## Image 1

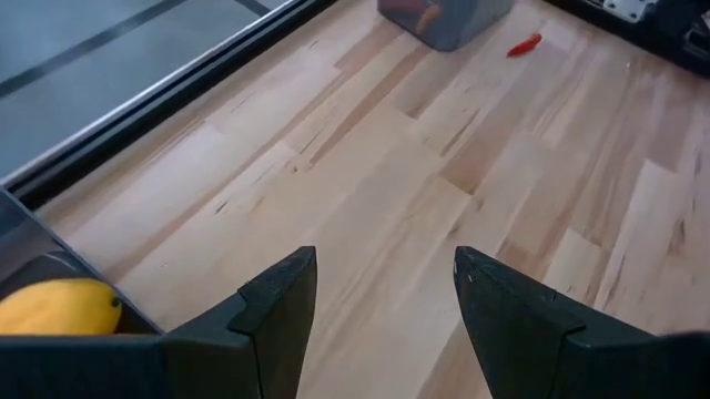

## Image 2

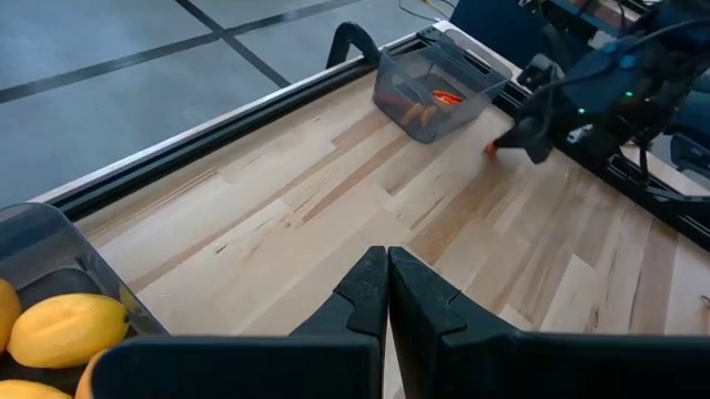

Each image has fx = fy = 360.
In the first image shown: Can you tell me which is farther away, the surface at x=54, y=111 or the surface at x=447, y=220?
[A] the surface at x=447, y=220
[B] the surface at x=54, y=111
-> [B] the surface at x=54, y=111
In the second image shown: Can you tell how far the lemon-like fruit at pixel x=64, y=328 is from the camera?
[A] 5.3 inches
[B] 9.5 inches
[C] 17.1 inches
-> [B] 9.5 inches
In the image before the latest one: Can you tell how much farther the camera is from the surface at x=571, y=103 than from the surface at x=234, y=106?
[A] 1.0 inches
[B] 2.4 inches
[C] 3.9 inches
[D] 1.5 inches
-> [B] 2.4 inches
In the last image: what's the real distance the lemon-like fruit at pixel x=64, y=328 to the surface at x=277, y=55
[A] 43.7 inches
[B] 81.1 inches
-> [B] 81.1 inches
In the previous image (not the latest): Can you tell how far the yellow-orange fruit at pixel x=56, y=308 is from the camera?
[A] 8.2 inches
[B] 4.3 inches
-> [A] 8.2 inches
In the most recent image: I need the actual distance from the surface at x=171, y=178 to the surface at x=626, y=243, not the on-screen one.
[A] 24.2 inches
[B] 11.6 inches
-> [A] 24.2 inches
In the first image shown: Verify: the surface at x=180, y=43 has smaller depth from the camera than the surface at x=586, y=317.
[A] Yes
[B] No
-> [B] No
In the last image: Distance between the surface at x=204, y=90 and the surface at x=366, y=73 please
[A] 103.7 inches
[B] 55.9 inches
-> [B] 55.9 inches
